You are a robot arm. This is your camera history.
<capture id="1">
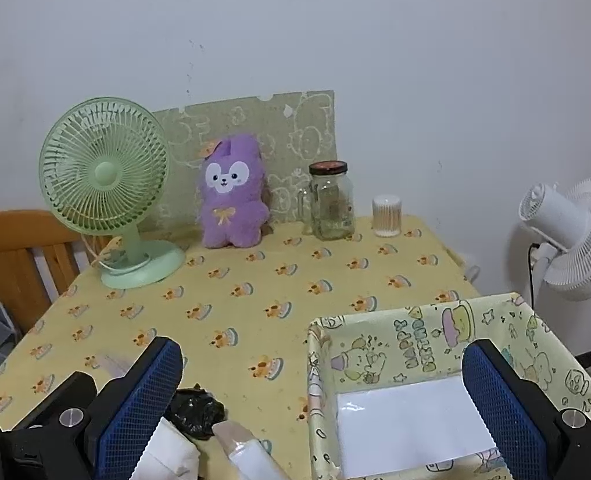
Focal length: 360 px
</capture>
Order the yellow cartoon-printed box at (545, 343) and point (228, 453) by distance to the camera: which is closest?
yellow cartoon-printed box at (545, 343)
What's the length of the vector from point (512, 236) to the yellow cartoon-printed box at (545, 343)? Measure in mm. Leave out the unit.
680
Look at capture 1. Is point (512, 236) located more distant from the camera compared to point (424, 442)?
Yes.
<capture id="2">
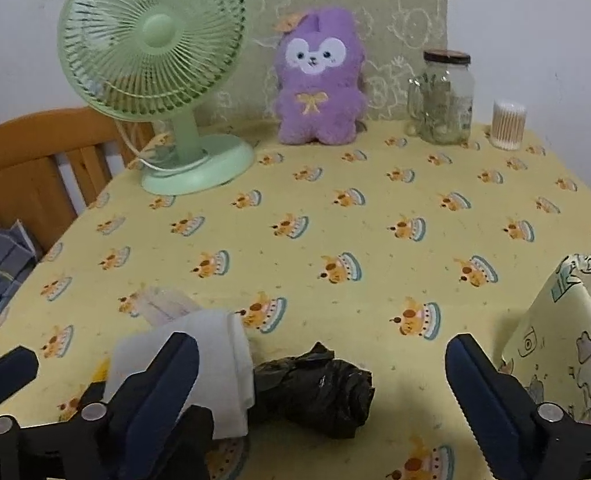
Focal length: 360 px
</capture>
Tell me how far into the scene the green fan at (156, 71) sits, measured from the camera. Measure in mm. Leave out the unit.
325
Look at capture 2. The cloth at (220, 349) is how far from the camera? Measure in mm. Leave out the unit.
171
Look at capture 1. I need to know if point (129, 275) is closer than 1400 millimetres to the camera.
Yes.
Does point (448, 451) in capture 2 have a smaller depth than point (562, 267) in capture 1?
Yes.
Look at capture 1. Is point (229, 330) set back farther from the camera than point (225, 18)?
No.
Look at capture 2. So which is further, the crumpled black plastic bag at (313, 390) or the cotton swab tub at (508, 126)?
cotton swab tub
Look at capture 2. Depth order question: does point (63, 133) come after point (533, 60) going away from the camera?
Yes.
